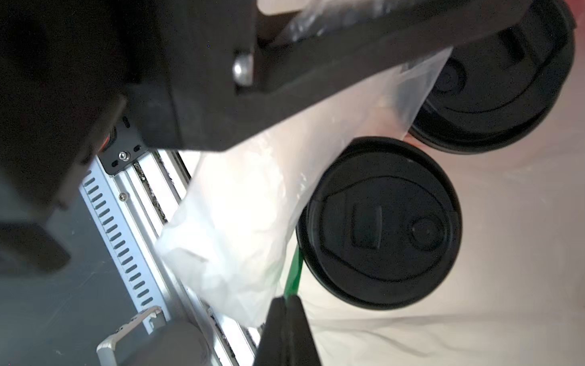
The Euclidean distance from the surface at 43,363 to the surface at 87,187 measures 0.230 m.
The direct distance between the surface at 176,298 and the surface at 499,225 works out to 0.384 m.
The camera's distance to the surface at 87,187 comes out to 0.343 m.
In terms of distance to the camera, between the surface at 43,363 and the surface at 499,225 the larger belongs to the surface at 43,363.
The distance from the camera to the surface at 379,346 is 0.327 m.
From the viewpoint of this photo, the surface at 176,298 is 0.339 m away.
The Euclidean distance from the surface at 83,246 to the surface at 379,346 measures 0.389 m.
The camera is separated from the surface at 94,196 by 0.343 m.
